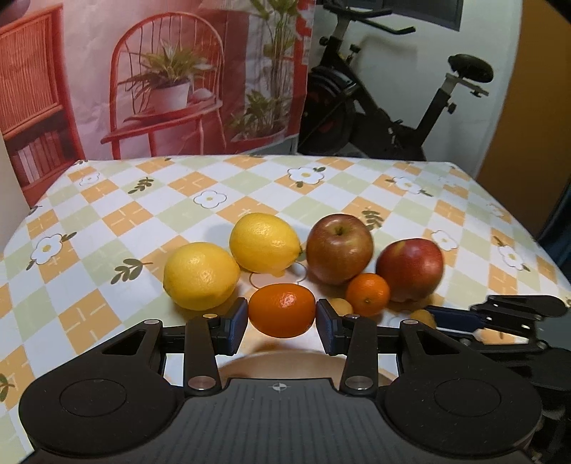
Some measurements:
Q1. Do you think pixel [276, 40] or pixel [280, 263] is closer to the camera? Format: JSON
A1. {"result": "pixel [280, 263]"}

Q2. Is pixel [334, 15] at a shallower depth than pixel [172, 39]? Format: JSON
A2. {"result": false}

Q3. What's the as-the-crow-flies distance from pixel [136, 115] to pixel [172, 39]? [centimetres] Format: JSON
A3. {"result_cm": 25.9}

